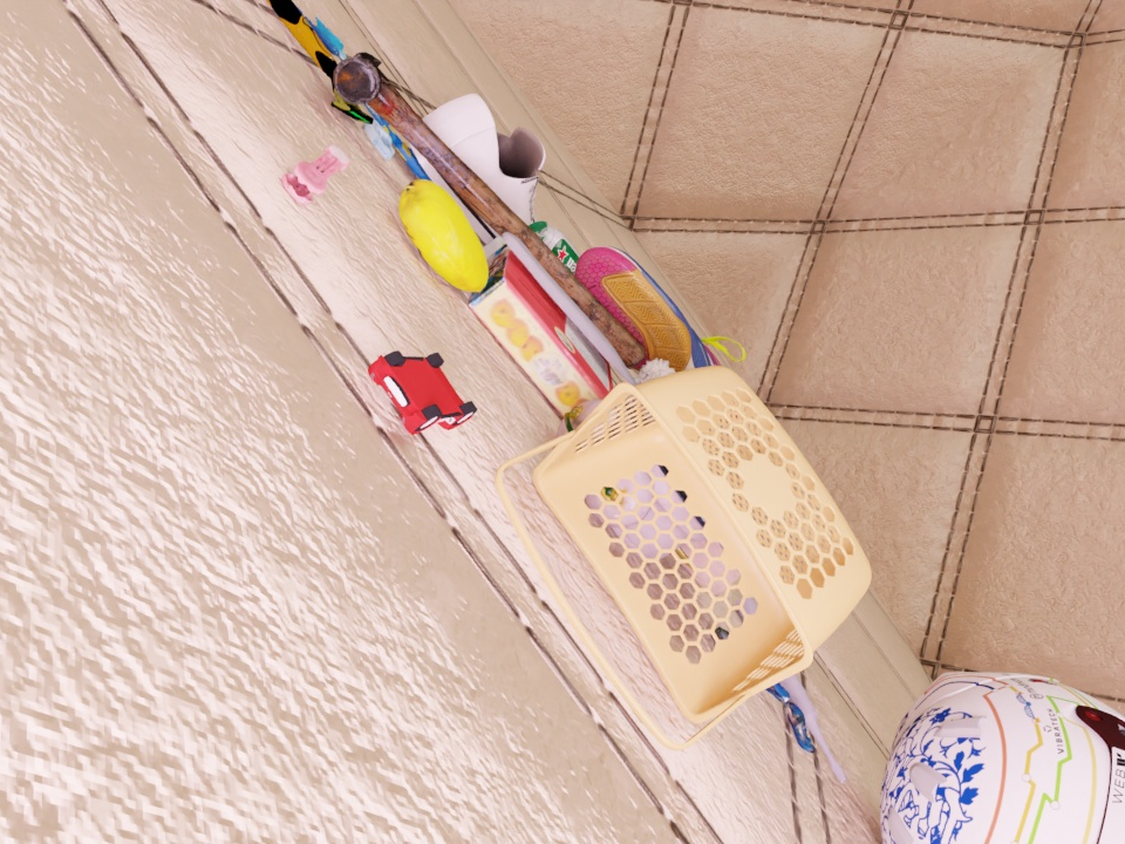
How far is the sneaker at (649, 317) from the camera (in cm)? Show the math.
Edges: (581, 254), (718, 366)
Real size across the view ≈ 16.4 cm
Size in pixels = √((718 − 581)² + (366 − 254)²) = 177 px
Focal length ≈ 1080 px
Depth = focal length × real size / size in pixels = 1080 × 16.4 / 177 = 100.1 cm
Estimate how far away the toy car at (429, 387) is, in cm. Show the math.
Edges: (397, 351), (450, 429)
Real size across the view ≈ 4.8 cm
Size in pixels = √((450 − 397)² + (429 − 351)²) = 94 px
Depth = focal length × real size / size in pixels = 1080 × 4.8 / 94 = 55.1 cm
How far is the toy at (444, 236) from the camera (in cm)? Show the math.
Edges: (407, 185), (481, 291)
Real size across the view ≈ 9.6 cm
Size in pixels = √((481 − 407)² + (291 − 185)²) = 129 px
Depth = focal length × real size / size in pixels = 1080 × 9.6 / 129 = 80.4 cm
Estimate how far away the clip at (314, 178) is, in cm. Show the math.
Edges: (290, 195), (343, 152)
Real size across the view ≈ 4.0 cm
Size in pixels = √((343 − 290)² + (195 − 152)²) = 68 px
Depth = focal length × real size / size in pixels = 1080 × 4.0 / 68 = 63.5 cm
